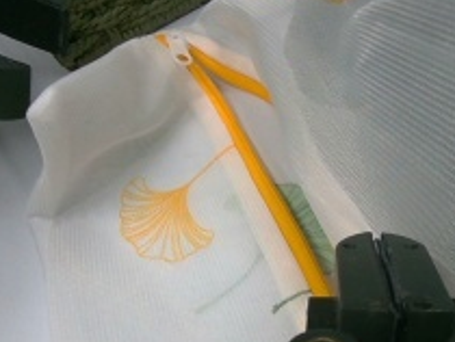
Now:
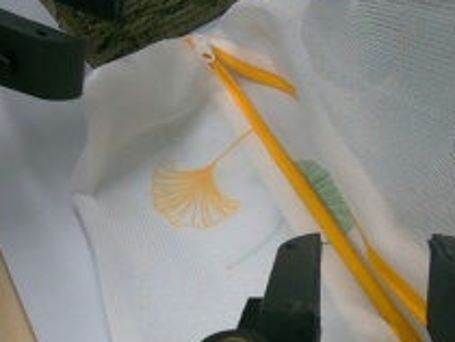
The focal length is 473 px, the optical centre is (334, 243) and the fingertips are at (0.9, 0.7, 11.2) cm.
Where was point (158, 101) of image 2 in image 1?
[129, 110]
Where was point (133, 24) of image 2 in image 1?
[102, 17]
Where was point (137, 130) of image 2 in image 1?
[103, 145]
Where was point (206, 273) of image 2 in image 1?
[174, 317]
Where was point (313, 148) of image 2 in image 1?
[295, 170]
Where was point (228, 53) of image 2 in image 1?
[208, 53]
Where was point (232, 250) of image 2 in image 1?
[203, 289]
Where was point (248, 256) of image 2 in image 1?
[219, 298]
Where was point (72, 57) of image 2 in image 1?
[16, 82]
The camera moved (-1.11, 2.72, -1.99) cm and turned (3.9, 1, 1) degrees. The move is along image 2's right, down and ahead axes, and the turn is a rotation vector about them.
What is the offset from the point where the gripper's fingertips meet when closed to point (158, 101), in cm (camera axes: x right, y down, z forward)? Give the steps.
In image 1: (129, 110)
Lens distortion: small
With the camera's turn undone = (129, 110) rotated by (-3.9, -1, -1) degrees = (121, 147)
Parallax in y = 147 - 101 = 46 px
Pixels from centre = 147 - 243 = -96 px
Depth = (focal length × move down - pixels from centre × move ahead) / parallax = (473 × 2.72 - (-96) × (-1.99)) / 46 = (1286.56 - 191.04) / 46 = 1095.52 / 46 = 23.8 cm
Right of the camera = (x - centre x) × depth / focal length = (158 - 334) × 23.8 / 473 = -8.9 cm
Down from the camera = (y - centre y) × depth / focal length = (101 - 243) × 23.8 / 473 = -7.1 cm
Offset = (right, down, depth) - fingertips = (-8.9, -7.1, 23.8) - (0.9, 0.7, 11.2) = (-9.8, -7.8, 12.6) cm
If I closed now, would that point be between the fingertips? no
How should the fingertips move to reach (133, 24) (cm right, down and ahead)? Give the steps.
In image 1: (102, 17)
Lens distortion: small
With the camera's turn undone = (102, 17) rotated by (-3.9, -1, -1) degrees = (95, 58)
Parallax in x = 95 - 133 = -38 px
Pixels from centre = 95 - 334 = -239 px
Depth = (focal length × move right - pixels from centre × move ahead) / parallax = (473 × (-1.11) - (-239) × (-1.99)) / (-38) = (-525.03 - 475.61) / (-38) = -1000.64 / (-38) = 26.3 cm
Right of the camera ≈ -11.3 cm
Down from the camera ≈ -12.3 cm
Offset = (right, down, depth) - fingertips = (-11.3, -12.3, 26.3) - (0.9, 0.7, 11.2) = (-12.2, -13.0, 15.1) cm
If I closed now, would that point be between the fingertips? no
